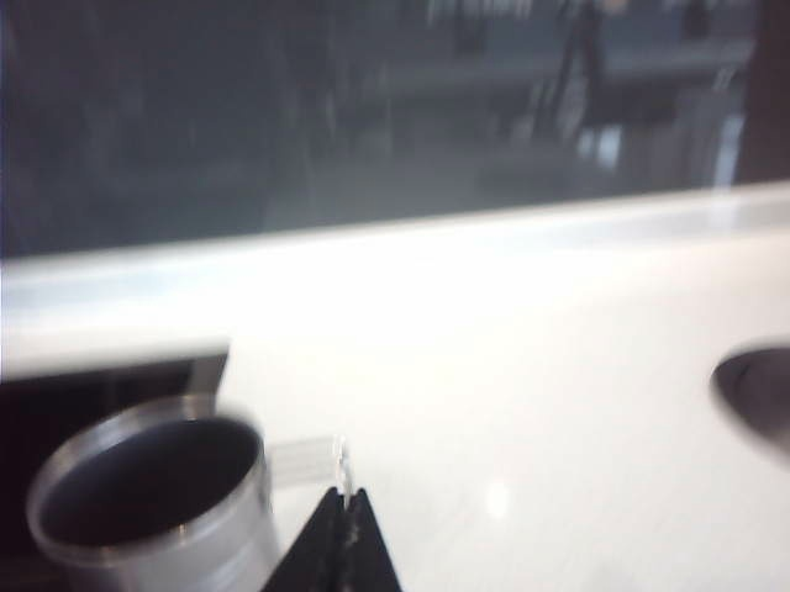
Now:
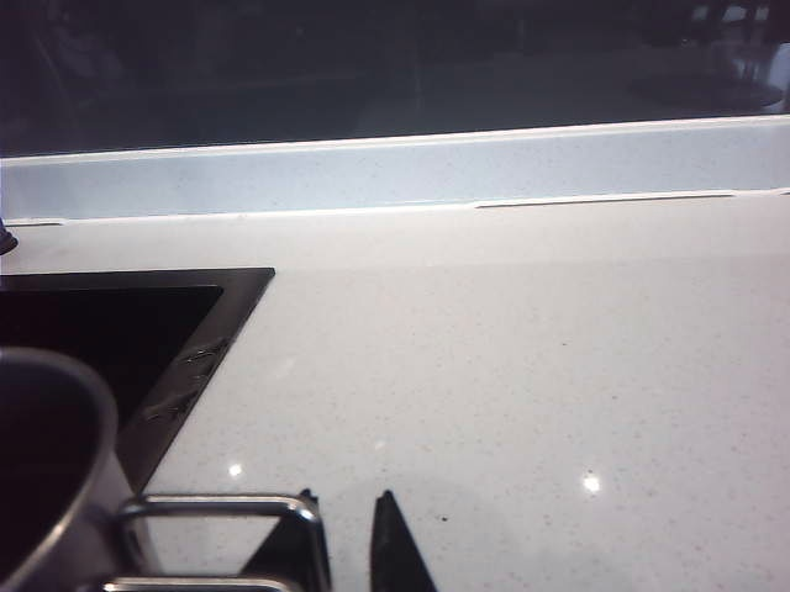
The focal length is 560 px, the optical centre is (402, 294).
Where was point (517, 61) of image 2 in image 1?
[394, 170]
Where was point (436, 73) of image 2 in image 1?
[336, 180]
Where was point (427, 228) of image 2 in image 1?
[341, 295]
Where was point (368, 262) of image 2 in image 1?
[302, 325]
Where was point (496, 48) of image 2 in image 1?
[378, 162]
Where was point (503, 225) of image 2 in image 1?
[396, 287]
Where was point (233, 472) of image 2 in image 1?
hidden
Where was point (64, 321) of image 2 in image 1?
[63, 397]
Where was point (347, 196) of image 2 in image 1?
[274, 274]
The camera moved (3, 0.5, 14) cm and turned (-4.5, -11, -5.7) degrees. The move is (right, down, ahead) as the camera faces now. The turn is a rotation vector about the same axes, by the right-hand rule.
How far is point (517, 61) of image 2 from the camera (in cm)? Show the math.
In image 1: (394, 170)
Lens distortion: small
Corrected for the turn = (394, 170) rotated by (4.5, 11, 5.7) degrees = (519, 125)
Shift in y = 125 - 61 = 64 px
Pixels from centre = 125 - 294 = -169 px
Depth = (focal length * move down - pixels from centre * move ahead) / shift = (560 * 0.5 - (-169) * 14) / 64 = (280 - (-2366)) / 64 = 2646 / 64 = 41.3 cm
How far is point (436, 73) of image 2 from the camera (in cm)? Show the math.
In image 1: (336, 180)
Lens distortion: small
Corrected for the turn = (336, 180) rotated by (4.5, 11, 5.7) degrees = (458, 133)
Shift in y = 133 - 73 = 60 px
Pixels from centre = 133 - 294 = -161 px
Depth = (focal length * move down - pixels from centre * move ahead) / shift = (560 * 0.5 - (-161) * 14) / 60 = (280 - (-2254)) / 60 = 2534 / 60 = 42.2 cm
